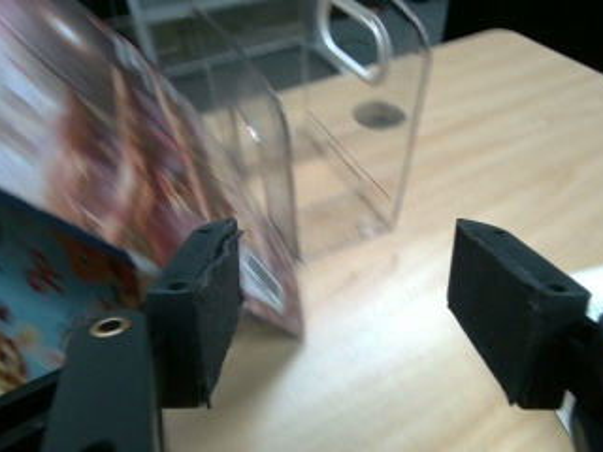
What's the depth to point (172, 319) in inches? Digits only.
2.7

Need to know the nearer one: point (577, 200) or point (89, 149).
point (89, 149)

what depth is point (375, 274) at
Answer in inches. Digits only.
10.8

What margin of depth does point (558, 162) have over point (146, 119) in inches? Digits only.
5.2

